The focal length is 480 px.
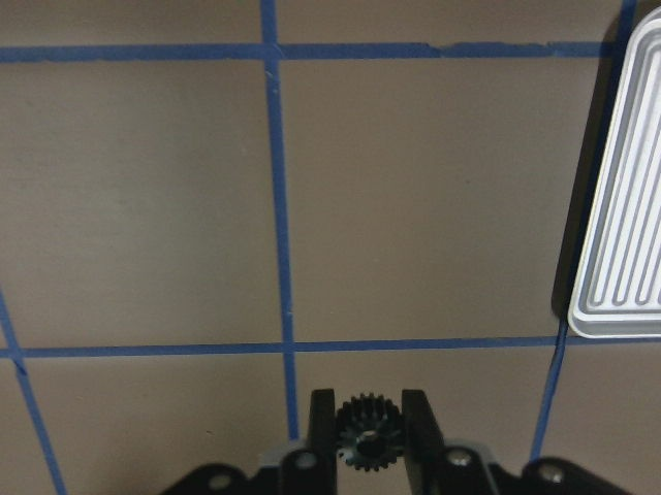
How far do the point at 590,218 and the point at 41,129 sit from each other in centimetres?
41.6

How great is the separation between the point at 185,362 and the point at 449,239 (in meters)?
0.253

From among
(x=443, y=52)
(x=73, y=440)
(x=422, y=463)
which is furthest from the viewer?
(x=73, y=440)

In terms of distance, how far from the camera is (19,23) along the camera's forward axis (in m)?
0.314

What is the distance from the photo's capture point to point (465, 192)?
1.211 ft

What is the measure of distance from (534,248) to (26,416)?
48.1 centimetres

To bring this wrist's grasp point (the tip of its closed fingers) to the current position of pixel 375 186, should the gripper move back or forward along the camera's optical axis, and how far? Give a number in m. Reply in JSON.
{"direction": "forward", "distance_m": 0.205}

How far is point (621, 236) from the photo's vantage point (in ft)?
1.263

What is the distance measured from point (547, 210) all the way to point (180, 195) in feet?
0.935

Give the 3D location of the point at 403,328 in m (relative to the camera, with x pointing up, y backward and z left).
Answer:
(-0.070, -0.418, -0.061)

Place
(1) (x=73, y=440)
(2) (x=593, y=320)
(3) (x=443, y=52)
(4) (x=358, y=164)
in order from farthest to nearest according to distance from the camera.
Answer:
(1) (x=73, y=440)
(2) (x=593, y=320)
(4) (x=358, y=164)
(3) (x=443, y=52)

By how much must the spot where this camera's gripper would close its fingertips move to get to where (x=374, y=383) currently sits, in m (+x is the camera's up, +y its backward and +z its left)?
(-0.067, -0.281, -0.027)

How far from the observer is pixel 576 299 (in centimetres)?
40.5

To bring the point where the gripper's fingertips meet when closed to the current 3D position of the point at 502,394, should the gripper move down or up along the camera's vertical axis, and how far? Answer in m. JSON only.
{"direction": "down", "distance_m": 0.080}

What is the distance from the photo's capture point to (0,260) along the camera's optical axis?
1.258 feet

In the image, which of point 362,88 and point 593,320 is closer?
point 362,88

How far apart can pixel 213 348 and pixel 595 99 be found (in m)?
0.360

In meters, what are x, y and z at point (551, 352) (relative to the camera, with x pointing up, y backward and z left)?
(-0.094, -0.432, -0.196)

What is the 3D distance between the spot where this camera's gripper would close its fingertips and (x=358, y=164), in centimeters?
23.2

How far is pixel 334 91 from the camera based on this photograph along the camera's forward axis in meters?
0.337

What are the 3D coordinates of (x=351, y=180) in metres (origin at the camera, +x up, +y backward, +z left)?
(0.051, -0.363, -0.014)

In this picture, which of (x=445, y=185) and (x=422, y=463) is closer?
(x=422, y=463)

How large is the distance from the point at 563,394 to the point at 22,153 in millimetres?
501

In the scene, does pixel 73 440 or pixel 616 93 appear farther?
pixel 73 440

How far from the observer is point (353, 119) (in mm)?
345

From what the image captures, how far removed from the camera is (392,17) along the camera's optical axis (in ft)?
1.044

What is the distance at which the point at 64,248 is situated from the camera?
0.380 metres
